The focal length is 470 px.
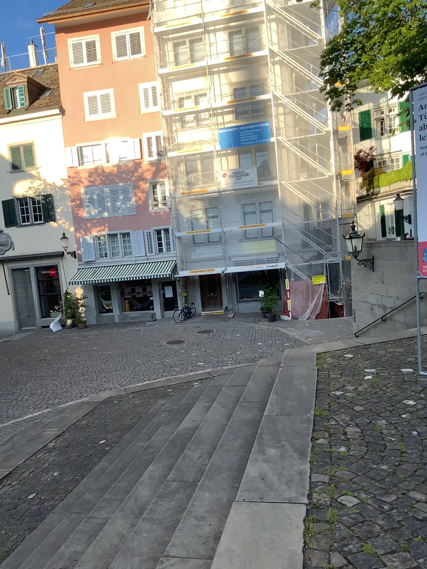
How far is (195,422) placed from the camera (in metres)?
4.59

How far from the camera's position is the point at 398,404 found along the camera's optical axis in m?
3.62

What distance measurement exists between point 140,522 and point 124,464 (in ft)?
5.38

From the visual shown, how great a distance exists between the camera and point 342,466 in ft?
8.91

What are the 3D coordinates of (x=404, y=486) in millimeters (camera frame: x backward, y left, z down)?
(-2447, -991, 1076)

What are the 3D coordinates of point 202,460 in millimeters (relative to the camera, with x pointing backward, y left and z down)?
(-3443, 73, 1320)

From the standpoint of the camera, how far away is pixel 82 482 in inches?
186

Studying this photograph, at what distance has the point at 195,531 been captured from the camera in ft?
7.91

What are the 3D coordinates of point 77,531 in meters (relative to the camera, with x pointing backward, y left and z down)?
(-3.40, 0.97, 1.82)

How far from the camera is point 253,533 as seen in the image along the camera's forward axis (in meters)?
2.10

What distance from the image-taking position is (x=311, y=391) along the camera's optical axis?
414 centimetres

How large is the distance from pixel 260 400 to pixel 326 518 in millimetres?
2094

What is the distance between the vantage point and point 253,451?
300 centimetres

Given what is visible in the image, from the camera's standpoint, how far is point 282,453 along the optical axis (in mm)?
2922
